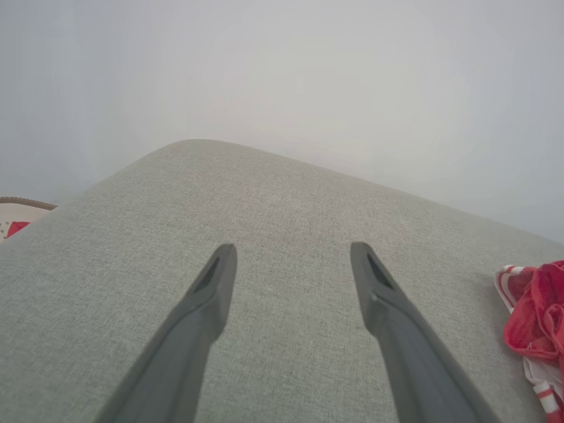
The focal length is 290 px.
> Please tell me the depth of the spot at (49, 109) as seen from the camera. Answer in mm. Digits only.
697
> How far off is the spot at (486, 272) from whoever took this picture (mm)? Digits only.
280
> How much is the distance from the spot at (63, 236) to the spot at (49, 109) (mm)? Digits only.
627
